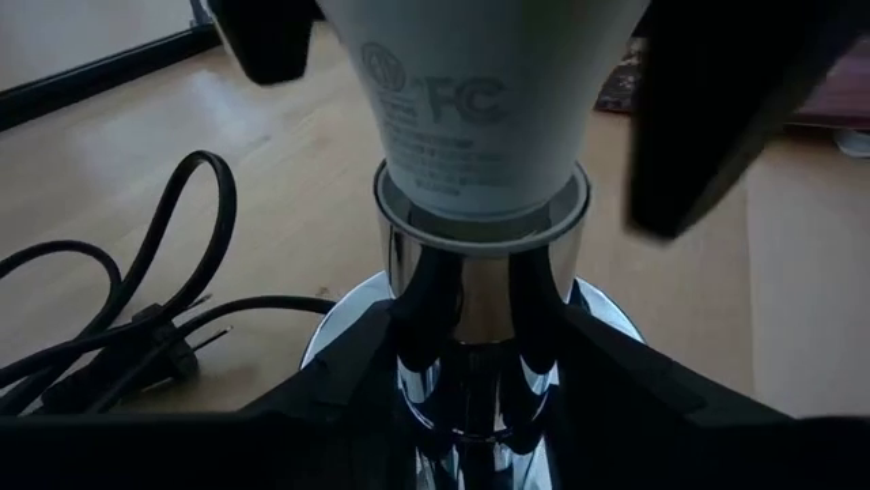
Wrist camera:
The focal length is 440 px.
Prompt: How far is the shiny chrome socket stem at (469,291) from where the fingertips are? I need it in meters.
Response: 0.032 m

